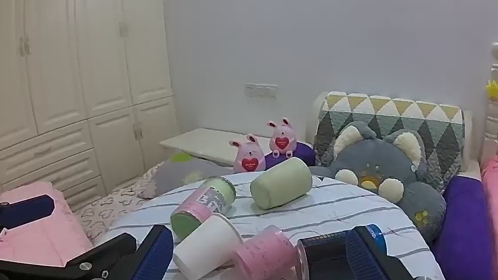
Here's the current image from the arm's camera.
Does the pink cup located at (267, 253) have a width below 0.049 meters? Return a boolean. false
Given the location of the pink cup located at (267, 253), what camera-frame translation (left/right, up/down, forward/back) would bring the white paper cup located at (210, 245) to it? (in meters) A rough figure will do. 0.07 meters right, 0.00 meters down and 0.02 meters back
